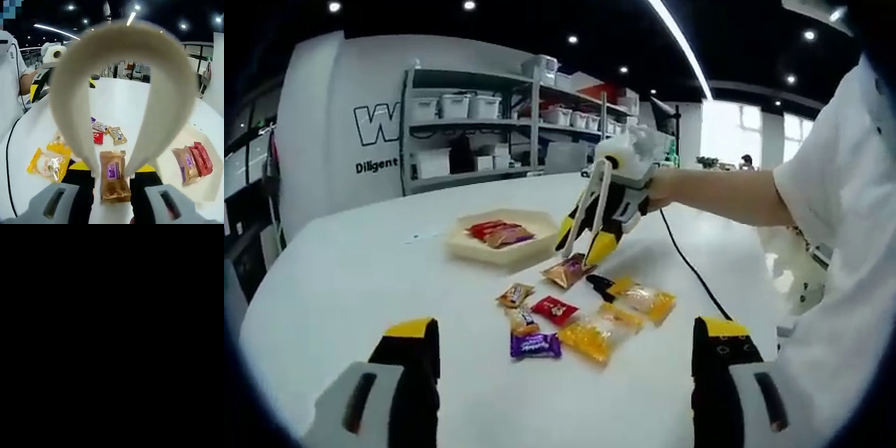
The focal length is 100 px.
What is the true 3D distance from the brown snack packet at [113, 179] to the spot at [112, 109]? about 21.0 cm
What depth does the camera see the brown snack packet at [113, 179] at? about 10.4 cm
What depth does the camera see the spot at [104, 123] at? about 22.9 cm
Measure the spot at [41, 67] to the spot at [124, 95], straight line. about 32.2 cm
Please tell me the depth of the spot at [124, 95] as seen from the camera. about 39.6 cm
Which lies at the greater depth: the spot at [162, 157] or the spot at [41, 67]? the spot at [41, 67]
In the actual world, the spot at [66, 151] is how far from the spot at [104, 123]? about 11.1 cm
I want to know how far the spot at [112, 109] is from the camera. about 29.1 cm
